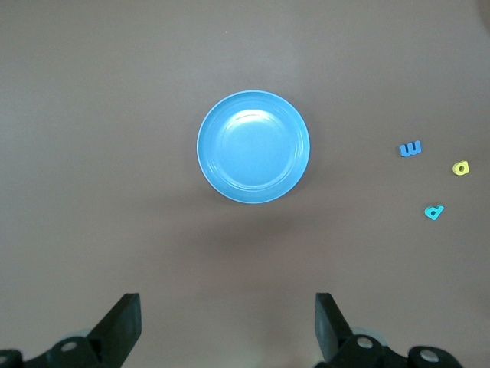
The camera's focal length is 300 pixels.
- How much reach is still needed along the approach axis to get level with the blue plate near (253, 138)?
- Still 383 mm.
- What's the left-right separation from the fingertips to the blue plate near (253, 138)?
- 20 mm right, approximately.
